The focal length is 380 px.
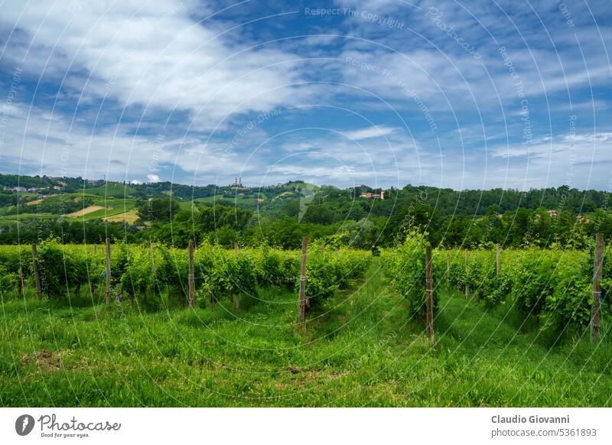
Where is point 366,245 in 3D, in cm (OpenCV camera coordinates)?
(594, 228, 3734)

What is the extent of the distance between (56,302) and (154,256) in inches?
165

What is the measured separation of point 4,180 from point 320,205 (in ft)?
43.3

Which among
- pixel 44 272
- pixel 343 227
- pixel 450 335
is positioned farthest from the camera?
pixel 343 227

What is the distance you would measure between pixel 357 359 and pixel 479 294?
1177 cm

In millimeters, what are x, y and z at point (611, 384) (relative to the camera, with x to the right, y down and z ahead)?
(5760, 3049, 7203)

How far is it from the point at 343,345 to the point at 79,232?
121ft

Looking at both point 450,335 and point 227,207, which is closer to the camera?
point 450,335

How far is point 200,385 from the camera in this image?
22.2ft

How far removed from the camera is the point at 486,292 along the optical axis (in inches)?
676

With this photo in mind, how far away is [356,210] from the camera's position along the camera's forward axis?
1917 cm

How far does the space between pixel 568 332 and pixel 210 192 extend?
1405cm

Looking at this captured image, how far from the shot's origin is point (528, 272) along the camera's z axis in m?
13.1

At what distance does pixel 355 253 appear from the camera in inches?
953

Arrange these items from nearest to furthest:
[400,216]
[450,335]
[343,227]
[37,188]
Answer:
[37,188], [450,335], [343,227], [400,216]

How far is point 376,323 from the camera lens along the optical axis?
1266 centimetres

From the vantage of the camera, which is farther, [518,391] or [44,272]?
[44,272]

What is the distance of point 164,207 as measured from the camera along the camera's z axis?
67.3 feet

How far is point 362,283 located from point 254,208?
32.8ft

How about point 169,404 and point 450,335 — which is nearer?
point 169,404

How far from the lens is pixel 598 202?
24.1ft

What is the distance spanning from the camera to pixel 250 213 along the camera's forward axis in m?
22.8

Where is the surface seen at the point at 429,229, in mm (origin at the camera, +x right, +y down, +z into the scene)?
(7051, 415, 21812)
